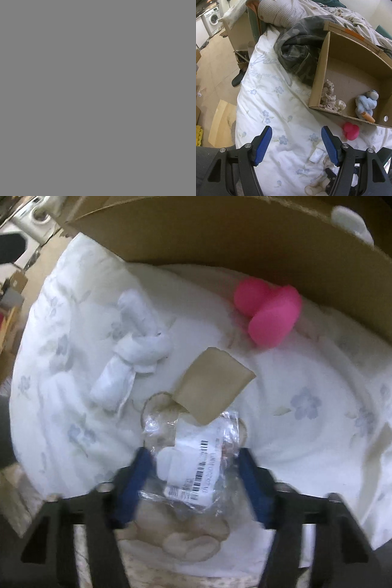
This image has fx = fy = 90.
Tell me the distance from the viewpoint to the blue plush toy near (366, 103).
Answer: Roughly 20.3 cm
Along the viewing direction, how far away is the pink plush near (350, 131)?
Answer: Roughly 19.7 cm
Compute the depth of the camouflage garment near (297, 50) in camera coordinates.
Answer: Roughly 24.8 cm
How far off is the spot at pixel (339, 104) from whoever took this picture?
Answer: Roughly 20.9 cm
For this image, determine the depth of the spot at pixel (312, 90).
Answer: Roughly 23.4 cm
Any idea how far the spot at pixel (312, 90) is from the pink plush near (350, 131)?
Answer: Roughly 14.8 cm
